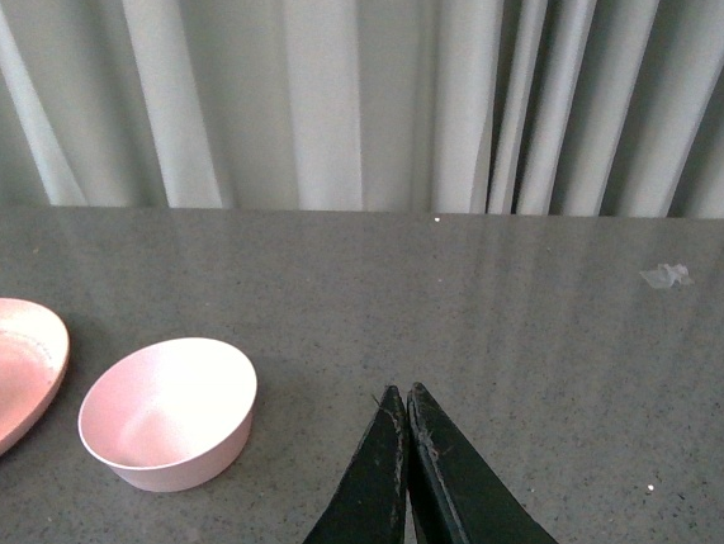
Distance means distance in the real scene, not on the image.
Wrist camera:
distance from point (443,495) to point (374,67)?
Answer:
59.0 centimeters.
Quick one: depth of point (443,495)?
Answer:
7.0 centimeters.
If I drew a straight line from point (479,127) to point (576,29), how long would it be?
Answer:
14.1 centimeters.
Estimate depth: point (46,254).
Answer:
62.2 centimeters.
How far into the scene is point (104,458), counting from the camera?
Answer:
33.1 centimeters.
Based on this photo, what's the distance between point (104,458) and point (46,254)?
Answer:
39.2 centimeters.
